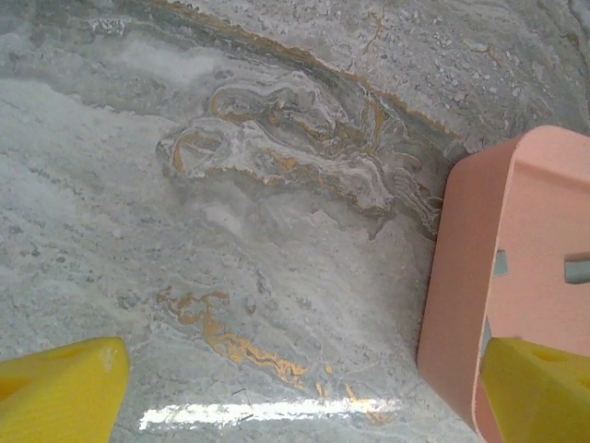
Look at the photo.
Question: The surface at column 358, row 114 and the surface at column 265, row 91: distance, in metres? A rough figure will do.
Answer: 0.04 metres

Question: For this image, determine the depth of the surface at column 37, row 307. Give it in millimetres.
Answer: 129 millimetres

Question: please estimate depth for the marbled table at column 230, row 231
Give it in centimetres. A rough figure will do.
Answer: 15 centimetres

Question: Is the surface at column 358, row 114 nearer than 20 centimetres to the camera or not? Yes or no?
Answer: Yes

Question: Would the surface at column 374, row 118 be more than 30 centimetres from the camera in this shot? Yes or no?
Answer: No

